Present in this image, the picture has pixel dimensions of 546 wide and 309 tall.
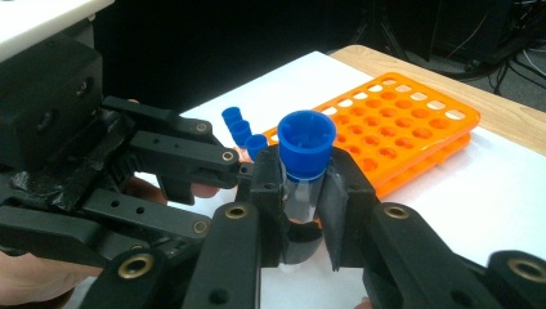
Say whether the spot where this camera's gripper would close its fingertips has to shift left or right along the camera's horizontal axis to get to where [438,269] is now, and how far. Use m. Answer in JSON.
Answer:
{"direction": "right", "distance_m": 0.021}

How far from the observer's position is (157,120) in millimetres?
134

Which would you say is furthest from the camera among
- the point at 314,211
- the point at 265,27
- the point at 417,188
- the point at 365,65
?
the point at 265,27

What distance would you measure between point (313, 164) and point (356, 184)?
1.5cm

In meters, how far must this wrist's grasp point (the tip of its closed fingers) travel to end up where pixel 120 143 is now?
0.077

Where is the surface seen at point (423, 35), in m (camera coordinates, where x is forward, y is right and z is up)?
(1.285, 0.696, 0.548)

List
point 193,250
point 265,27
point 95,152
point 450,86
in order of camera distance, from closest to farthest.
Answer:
point 193,250 < point 95,152 < point 450,86 < point 265,27

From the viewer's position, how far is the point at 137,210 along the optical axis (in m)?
0.106

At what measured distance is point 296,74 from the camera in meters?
0.493

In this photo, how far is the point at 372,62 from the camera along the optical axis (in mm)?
510

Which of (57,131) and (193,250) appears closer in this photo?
(193,250)

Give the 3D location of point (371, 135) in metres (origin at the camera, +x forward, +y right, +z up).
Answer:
(0.279, 0.099, 0.018)

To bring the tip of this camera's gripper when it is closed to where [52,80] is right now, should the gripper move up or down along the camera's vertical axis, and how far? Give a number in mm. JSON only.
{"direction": "up", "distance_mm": 33}

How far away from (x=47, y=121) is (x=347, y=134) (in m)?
0.246

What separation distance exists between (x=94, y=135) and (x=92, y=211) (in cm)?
3.6

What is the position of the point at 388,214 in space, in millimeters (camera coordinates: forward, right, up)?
(68, 28, -15)

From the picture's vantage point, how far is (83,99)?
0.114 m

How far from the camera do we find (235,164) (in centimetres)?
12.6

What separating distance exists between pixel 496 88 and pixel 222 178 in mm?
1634

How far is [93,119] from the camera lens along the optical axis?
0.404 ft

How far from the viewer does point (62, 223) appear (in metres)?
0.097

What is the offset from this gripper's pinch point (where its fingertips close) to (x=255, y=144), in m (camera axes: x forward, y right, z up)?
(0.087, -0.021, 0.013)

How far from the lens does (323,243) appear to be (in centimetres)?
25.9

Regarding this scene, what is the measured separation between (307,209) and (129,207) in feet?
0.218

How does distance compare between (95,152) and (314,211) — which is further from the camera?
(95,152)

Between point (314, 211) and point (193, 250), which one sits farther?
point (314, 211)

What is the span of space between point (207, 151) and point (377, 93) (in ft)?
0.861
